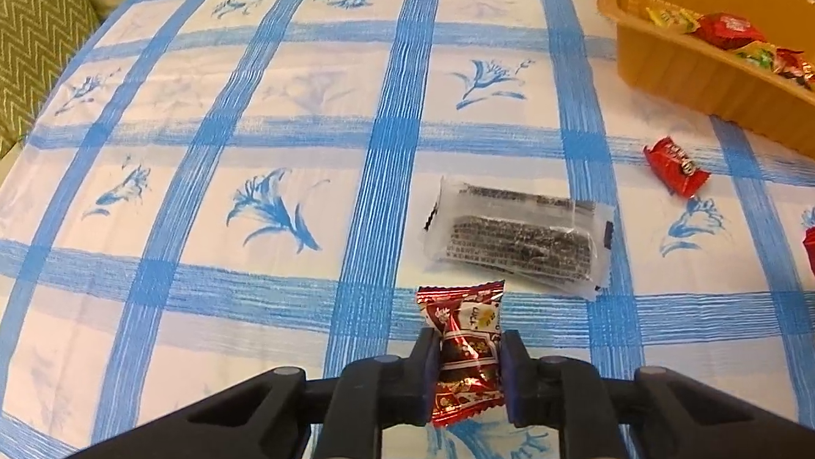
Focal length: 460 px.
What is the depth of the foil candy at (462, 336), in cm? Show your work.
Physical span ~ 4.6 cm
Edge pixels: (459, 286), (468, 418)
Span in the image = sqrt((468 - 459)**2 + (418 - 286)**2) = 132 px
Distance from the camera = focal length * physical span / span in the image = 460 * 4.6 / 132 = 16.0 cm
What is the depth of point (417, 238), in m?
0.227
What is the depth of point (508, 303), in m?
0.211
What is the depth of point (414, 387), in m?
0.096
